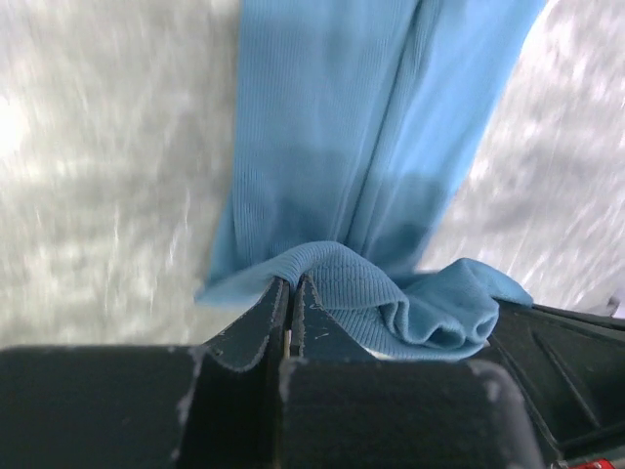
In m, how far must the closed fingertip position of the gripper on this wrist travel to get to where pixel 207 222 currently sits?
0.082

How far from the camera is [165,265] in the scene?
0.210 metres

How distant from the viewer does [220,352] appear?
0.075m

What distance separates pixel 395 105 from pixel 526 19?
4.16 inches

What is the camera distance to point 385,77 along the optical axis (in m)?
0.209

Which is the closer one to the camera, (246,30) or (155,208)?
(246,30)

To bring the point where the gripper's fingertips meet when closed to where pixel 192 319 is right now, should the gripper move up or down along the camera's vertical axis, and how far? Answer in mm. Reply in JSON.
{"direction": "down", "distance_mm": 33}

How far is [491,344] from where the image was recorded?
21.3 centimetres

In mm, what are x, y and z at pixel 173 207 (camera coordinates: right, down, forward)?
(-71, -15, 196)

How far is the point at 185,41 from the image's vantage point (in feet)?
0.532

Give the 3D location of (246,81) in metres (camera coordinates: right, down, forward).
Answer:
(-0.031, -0.073, 0.180)

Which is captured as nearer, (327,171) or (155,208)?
(155,208)

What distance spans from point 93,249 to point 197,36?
112mm

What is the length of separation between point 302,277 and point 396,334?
73 millimetres

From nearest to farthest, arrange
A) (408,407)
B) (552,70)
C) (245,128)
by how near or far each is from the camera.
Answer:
(408,407)
(245,128)
(552,70)

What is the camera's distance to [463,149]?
266 millimetres

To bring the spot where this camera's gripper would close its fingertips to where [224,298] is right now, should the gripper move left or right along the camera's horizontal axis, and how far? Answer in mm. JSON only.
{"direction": "left", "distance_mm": 44}

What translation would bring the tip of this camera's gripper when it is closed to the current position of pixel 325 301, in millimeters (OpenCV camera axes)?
(12, 10, 16)

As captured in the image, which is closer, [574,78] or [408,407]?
[408,407]

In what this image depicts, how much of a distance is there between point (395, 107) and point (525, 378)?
0.539 ft

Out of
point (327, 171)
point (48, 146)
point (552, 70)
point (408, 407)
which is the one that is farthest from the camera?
point (552, 70)

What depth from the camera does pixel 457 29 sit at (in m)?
0.213

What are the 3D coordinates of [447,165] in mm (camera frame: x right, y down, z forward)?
(95, -50, 266)

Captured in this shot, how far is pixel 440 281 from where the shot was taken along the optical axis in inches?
8.86

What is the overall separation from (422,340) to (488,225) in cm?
18.4

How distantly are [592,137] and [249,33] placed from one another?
1.074ft

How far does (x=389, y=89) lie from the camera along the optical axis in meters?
0.215
